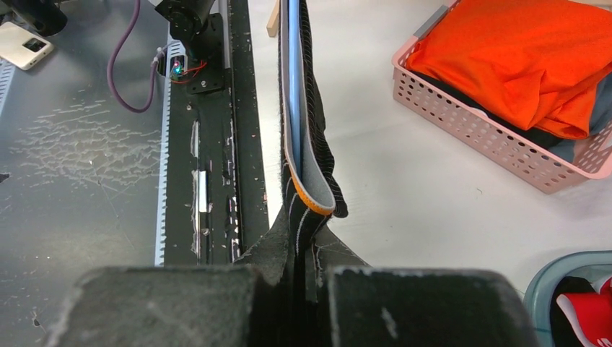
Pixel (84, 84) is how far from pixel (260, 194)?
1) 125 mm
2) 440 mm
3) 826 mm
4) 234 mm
2) 440 mm
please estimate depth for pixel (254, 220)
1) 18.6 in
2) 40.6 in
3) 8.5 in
1) 18.6 in
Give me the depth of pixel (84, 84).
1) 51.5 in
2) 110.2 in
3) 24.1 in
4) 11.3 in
3) 24.1 in
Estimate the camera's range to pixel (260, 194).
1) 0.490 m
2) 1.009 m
1) 0.490 m
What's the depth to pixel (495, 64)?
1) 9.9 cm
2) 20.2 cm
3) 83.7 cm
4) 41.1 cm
4) 41.1 cm
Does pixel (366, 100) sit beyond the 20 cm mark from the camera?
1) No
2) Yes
2) Yes
